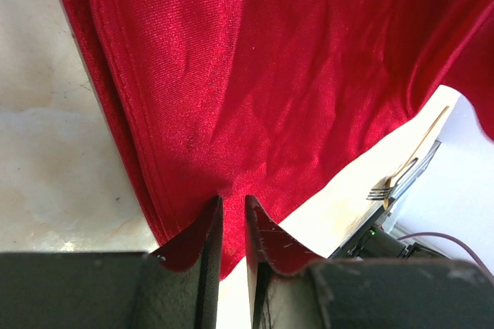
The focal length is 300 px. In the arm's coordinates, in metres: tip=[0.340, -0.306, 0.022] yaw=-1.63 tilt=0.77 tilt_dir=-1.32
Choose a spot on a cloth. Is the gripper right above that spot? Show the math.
Cloth: pixel (255, 89)
Spot straight below the gripper: (223, 195)
Error right in the picture: about 0.018 m
Error up in the picture: about 0.053 m
Picture right, in the arm's axes = (cos(yaw), sin(yaw)) = (cos(-1.63), sin(-1.63)) = (-0.059, -0.998)
Picture up, in the arm's axes = (-sin(yaw), cos(yaw)) = (0.998, -0.059)
Move = error right * picture right + error up * picture up = 0.018 * (-0.059, -0.998) + 0.053 * (0.998, -0.059) = (0.052, -0.021) m
New position = tip + move = (0.340, -0.306) + (0.052, -0.021) = (0.392, -0.327) m
Length of the move = sqrt(0.052^2 + (-0.021)^2) = 0.056 m
Lined up (within 0.02 m)? 0.056 >= 0.02, so no
